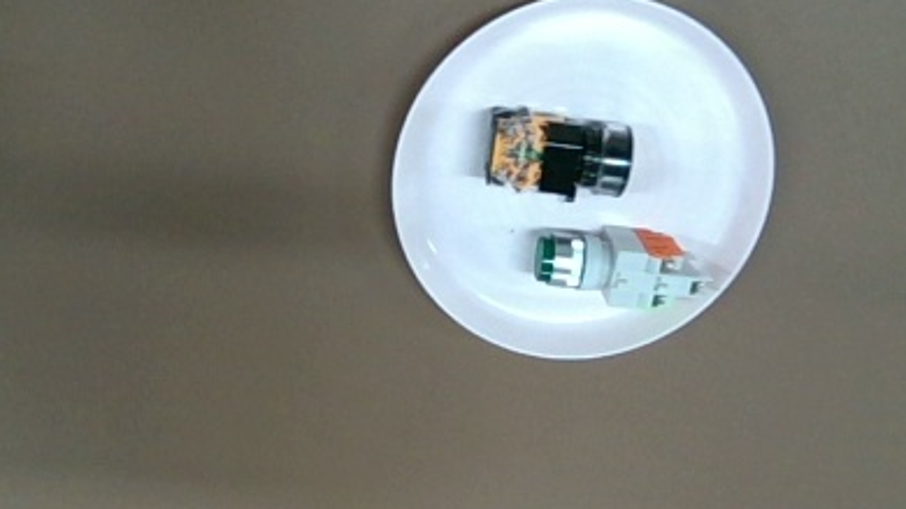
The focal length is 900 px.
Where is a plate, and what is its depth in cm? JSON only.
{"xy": [595, 54], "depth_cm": 41.9}
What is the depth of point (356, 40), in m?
0.425
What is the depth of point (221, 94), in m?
0.433
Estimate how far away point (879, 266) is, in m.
0.468
